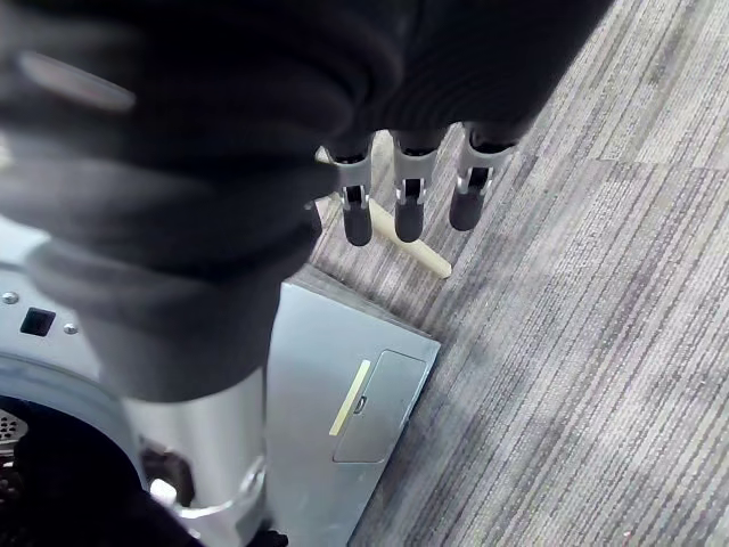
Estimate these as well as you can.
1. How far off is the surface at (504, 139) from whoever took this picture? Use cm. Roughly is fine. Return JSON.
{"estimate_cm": 11}
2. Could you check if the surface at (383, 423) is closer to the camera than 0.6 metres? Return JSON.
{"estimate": true}
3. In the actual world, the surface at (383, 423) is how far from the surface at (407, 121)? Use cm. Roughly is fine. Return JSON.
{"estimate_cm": 40}
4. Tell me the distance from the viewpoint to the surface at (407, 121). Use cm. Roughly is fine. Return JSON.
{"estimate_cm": 8}
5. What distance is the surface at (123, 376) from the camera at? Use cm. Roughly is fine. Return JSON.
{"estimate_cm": 7}
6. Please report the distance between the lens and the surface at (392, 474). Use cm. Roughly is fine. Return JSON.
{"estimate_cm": 47}
